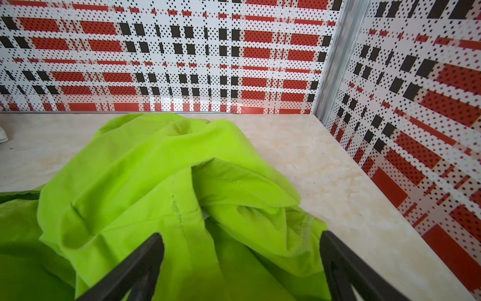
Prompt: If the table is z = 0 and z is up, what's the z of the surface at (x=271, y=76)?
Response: 80 mm.

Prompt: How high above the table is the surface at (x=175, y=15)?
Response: 193 mm.

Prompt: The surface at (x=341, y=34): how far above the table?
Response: 179 mm.

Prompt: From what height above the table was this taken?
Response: 205 mm.

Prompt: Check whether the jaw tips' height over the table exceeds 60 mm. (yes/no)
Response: Yes.

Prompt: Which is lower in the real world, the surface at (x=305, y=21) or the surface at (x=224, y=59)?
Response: The surface at (x=224, y=59).

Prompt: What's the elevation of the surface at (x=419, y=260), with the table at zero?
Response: 0 mm.

